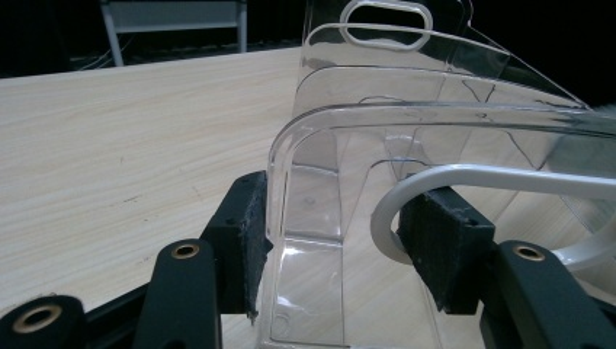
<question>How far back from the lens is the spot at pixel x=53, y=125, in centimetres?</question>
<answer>29.7</answer>
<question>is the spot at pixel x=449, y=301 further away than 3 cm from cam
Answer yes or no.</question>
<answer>yes</answer>
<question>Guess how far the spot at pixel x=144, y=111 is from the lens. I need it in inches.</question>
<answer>13.2</answer>
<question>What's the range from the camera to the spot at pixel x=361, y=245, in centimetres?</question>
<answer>22.5</answer>
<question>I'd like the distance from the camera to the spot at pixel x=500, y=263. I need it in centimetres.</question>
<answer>6.4</answer>
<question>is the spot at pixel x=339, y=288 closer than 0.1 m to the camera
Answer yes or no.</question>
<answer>no</answer>
